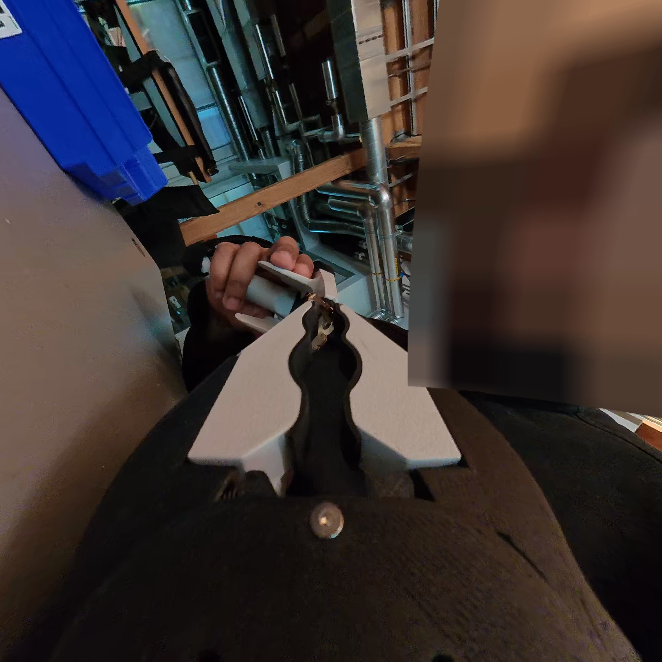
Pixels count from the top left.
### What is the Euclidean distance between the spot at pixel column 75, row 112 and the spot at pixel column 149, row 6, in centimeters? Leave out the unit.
720.9

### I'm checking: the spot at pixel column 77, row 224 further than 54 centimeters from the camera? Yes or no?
No.

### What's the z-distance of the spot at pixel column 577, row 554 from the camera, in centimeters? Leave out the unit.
16.8

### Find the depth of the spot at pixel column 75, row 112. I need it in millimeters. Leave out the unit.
297

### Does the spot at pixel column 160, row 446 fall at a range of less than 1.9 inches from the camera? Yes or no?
No.

